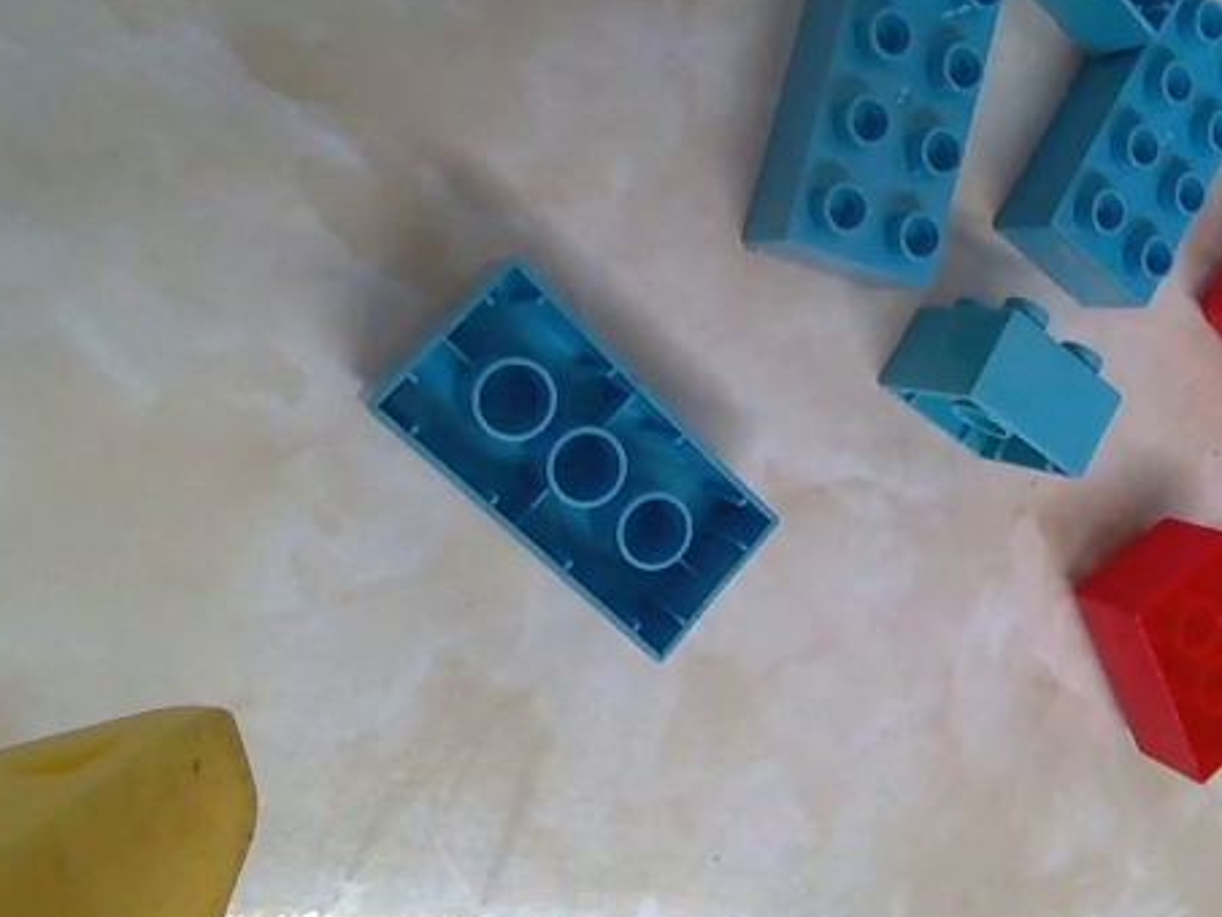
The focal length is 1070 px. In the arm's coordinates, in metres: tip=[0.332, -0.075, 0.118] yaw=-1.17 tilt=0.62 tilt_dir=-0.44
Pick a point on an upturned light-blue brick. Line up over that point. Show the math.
Upturned light-blue brick: pixel (569, 455)
Where the gripper would land: (496, 547)
Offset right in the image ≈ 0.008 m
Offset up in the image ≈ 0.018 m
Image right, in the arm's axes = (cos(yaw), sin(yaw)) = (cos(-1.17), sin(-1.17)) = (0.390, -0.921)
Image up, in the arm's axes = (-sin(yaw), cos(yaw)) = (0.921, 0.390)
Move = offset right × image right + offset up × image up = 0.008 × (0.390, -0.921) + 0.018 × (0.921, 0.390) = (0.020, 0.000) m
Target = tip + move = (0.332, -0.075) + (0.020, 0.000) = (0.352, -0.075) m
Distance to move = √(0.020² + 0.000²) = 0.02000 m
Lined up to begin with (within 0.02 m)? 0.02000 ≥ 0.02, so no
